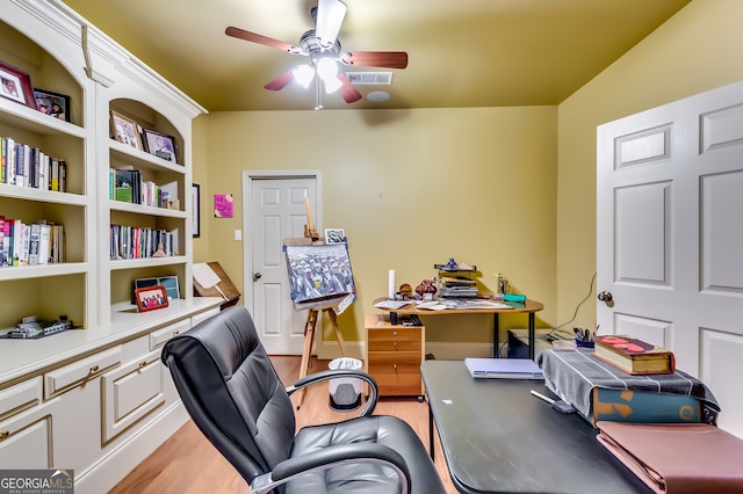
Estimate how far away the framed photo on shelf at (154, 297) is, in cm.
216.4
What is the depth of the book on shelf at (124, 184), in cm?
202.9
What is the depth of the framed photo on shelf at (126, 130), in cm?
205.9
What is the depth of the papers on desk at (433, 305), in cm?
257.0
